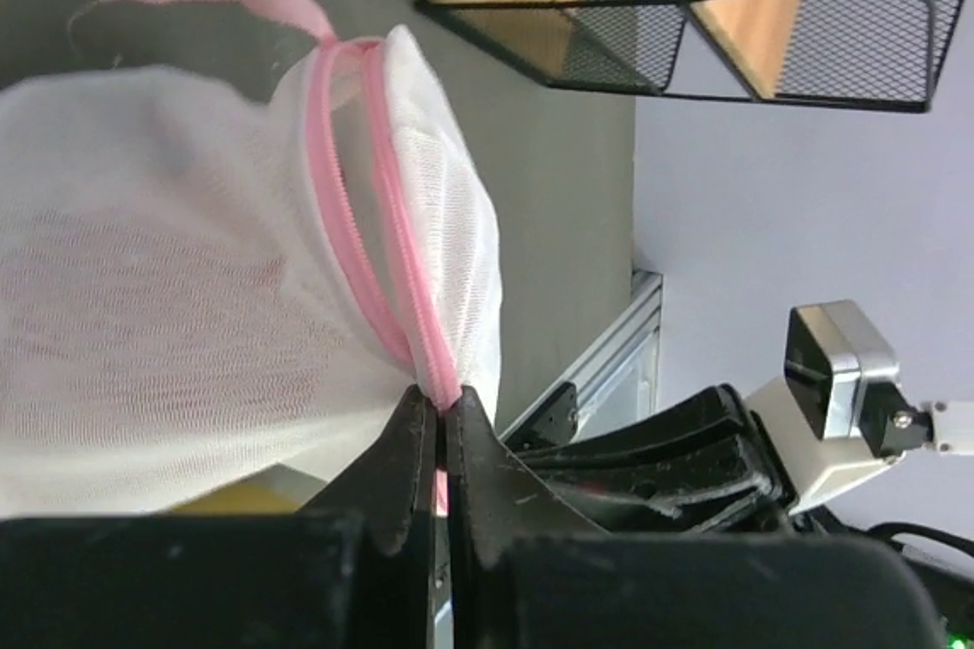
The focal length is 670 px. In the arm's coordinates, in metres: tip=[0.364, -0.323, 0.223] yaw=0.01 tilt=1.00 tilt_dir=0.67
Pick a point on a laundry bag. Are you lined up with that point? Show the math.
Laundry bag: pixel (175, 287)
Spot straight below the gripper: (63, 262)
Offset right in the image ≈ -0.019 m (measured parallel to the ground, though from here the point appears right of the landing spot)
Offset up in the image ≈ 0.017 m (measured parallel to the ground, though from here the point appears below the landing spot)
Image right, in the arm's axes = (cos(yaw), sin(yaw)) = (cos(0.01), sin(0.01)) = (1.000, 0.010)
Image up, in the arm's axes = (-sin(yaw), cos(yaw)) = (-0.010, 1.000)
Move = offset right · image right + offset up · image up = -0.019 · (1.000, 0.010) + 0.017 · (-0.010, 1.000) = (-0.019, 0.017) m
Goal = tip + move = (0.364, -0.323) + (-0.019, 0.017) = (0.345, -0.306) m
Distance to move = √((-0.019)² + 0.017²) = 0.025 m
Lined up (within 0.02 m)? 0.025 ≥ 0.02, so no
